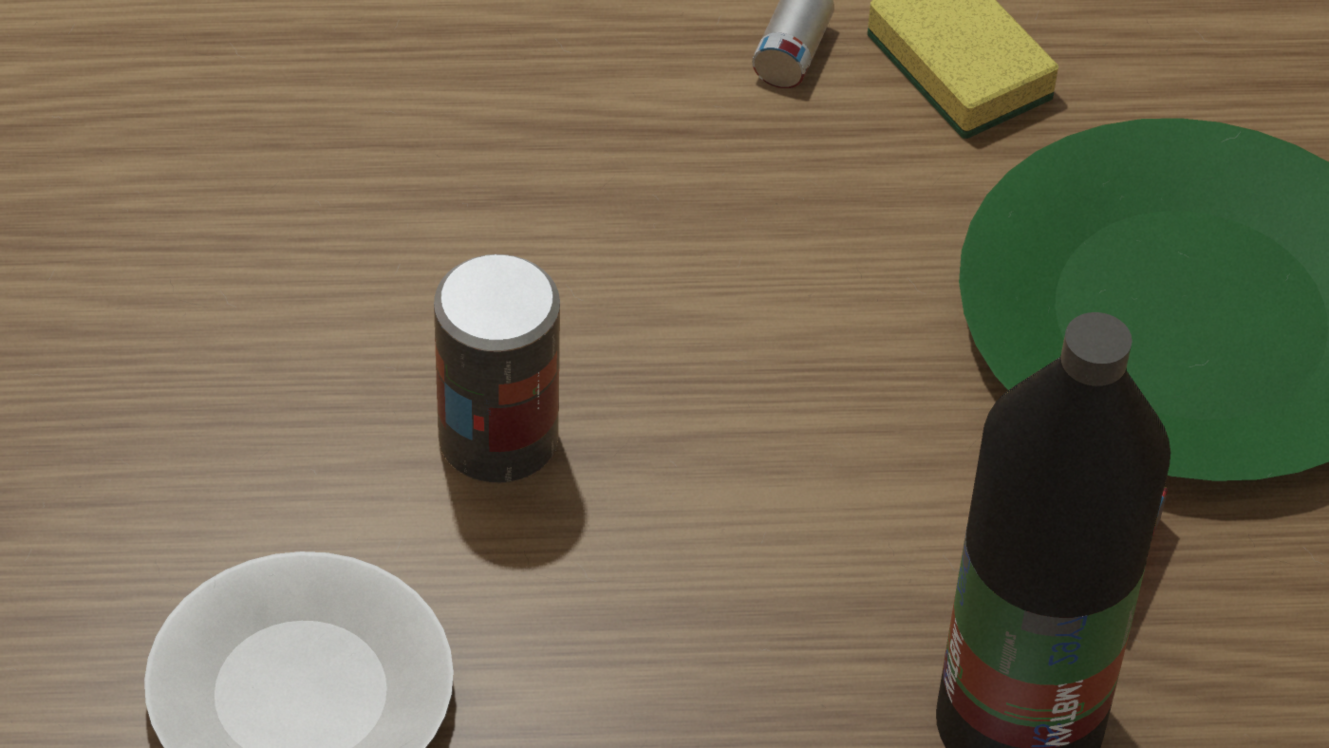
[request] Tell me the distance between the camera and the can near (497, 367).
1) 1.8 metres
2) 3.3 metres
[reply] 1
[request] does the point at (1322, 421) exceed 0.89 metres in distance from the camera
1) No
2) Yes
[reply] 2
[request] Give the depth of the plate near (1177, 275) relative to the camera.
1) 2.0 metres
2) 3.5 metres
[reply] 1
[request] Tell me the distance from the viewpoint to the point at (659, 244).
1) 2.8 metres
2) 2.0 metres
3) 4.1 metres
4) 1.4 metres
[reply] 2
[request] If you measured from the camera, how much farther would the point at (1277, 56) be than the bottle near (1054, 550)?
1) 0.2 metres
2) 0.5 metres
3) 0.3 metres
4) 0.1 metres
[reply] 2
